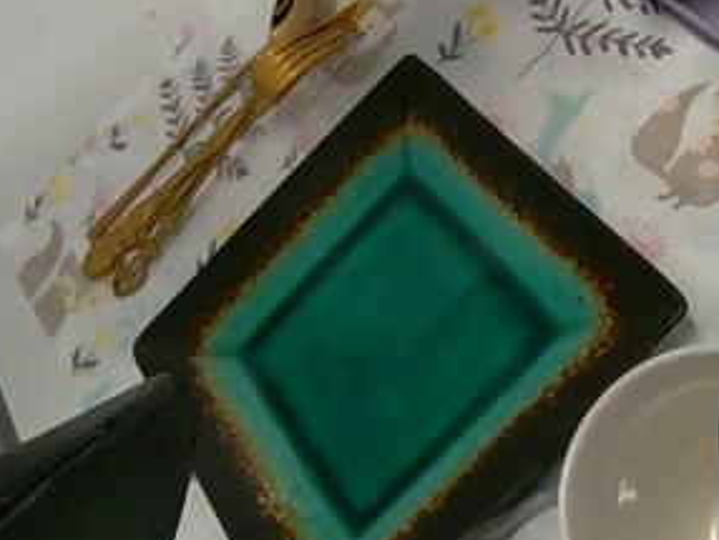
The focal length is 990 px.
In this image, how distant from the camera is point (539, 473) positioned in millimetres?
378

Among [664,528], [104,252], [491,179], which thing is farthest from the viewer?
[104,252]

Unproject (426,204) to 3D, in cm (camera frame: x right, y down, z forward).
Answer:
(3.2, -3.0, 45.7)

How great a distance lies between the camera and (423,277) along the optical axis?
44.4cm

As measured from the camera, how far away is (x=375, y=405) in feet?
1.423

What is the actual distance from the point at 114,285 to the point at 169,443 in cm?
45.2

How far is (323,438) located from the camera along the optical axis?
443mm

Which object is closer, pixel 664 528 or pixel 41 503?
pixel 41 503

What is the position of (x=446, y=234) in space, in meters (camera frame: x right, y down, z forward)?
(0.040, -0.016, 0.444)

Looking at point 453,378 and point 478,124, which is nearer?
point 453,378

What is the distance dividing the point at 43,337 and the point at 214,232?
0.131m

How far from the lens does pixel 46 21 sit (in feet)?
2.425

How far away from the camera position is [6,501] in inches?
3.84

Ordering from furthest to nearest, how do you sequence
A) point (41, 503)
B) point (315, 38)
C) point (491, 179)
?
point (315, 38)
point (491, 179)
point (41, 503)

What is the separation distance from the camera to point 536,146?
443mm

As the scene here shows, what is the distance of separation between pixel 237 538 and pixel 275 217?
0.156 metres

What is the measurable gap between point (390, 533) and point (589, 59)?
22.9 cm

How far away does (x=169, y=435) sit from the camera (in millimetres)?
141

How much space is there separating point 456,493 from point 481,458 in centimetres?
1.7

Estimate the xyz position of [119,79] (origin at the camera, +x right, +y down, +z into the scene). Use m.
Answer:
(-0.151, -0.122, 0.657)

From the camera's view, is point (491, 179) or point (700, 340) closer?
point (700, 340)

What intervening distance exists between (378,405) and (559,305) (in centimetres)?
9.4

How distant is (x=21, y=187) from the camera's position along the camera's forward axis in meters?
0.676
